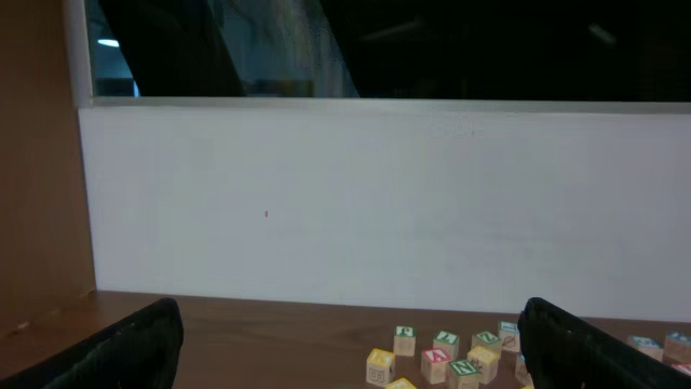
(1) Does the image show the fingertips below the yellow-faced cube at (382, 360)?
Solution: no
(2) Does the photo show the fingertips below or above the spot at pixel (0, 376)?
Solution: above
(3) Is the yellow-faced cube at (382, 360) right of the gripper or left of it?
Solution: right
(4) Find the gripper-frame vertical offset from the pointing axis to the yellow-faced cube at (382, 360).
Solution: down: 31.2 centimeters
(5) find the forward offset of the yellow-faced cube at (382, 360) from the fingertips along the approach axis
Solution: 23.6 centimeters
